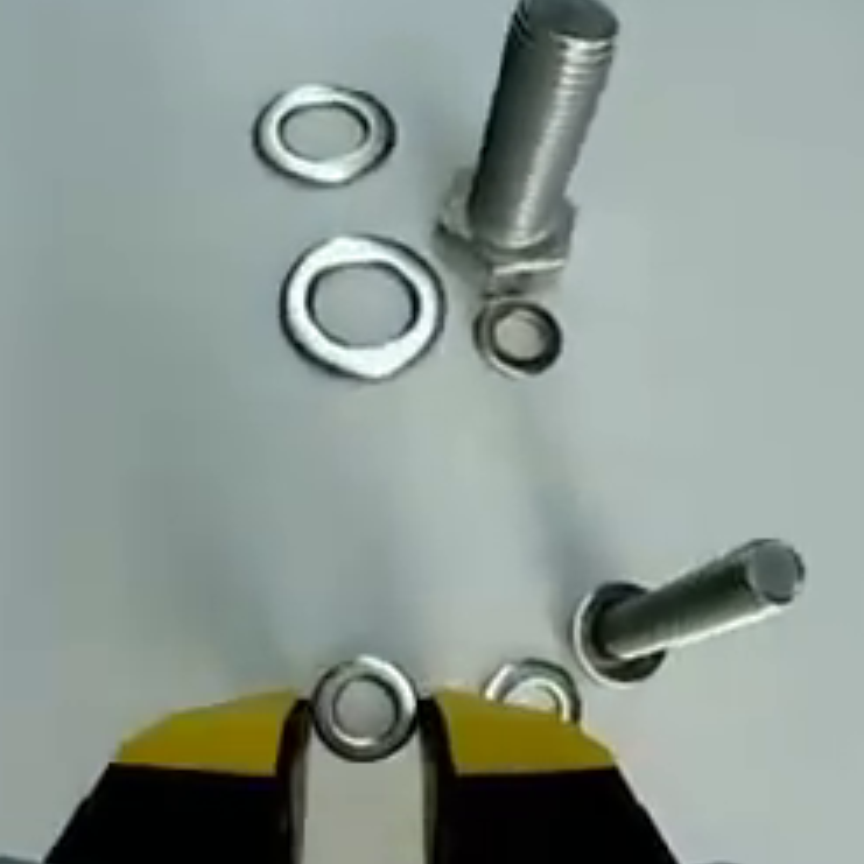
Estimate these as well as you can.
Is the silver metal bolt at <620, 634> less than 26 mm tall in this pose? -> no
